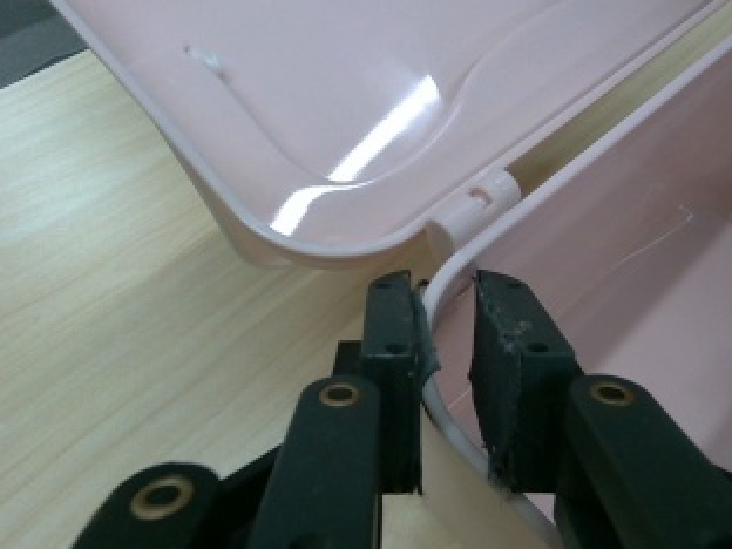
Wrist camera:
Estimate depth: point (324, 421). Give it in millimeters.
Approx. 65 millimeters

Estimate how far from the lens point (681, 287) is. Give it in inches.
Approx. 8.8 inches

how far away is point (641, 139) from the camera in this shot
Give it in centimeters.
Approx. 13.2 centimeters

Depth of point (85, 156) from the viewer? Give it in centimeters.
Approx. 29.1 centimeters

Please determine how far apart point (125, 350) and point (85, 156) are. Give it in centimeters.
Approx. 12.6 centimeters

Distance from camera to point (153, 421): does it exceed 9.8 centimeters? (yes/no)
Yes

